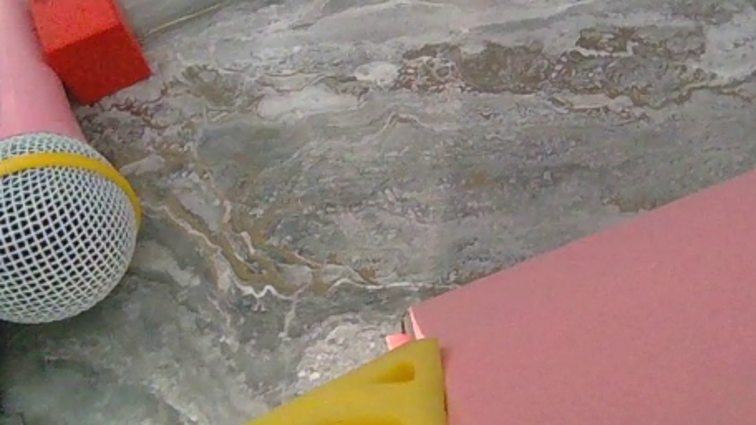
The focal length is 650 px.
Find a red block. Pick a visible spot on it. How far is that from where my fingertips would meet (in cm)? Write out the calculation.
Where the fingertips would meet: pixel (453, 385), depth: about 9.3 cm
Red block: pixel (85, 24), depth: about 24.6 cm
Forward = object depth - fingertip depth = 24.6 - 9.3 = 15.3 cm
Right of the fingertips: about -13.8 cm
Down from the fingertips: about -7.9 cm
Total distance = sqrt(forward^2 + right^2 + down^2) = sqrt(15.3^2 + (-13.8)^2 + (-7.9)^2) = 22.1 cm
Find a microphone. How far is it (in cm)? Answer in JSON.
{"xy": [35, 223], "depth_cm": 17.0}
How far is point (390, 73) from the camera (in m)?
0.258
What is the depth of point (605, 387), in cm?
7.3
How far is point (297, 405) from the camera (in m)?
0.073
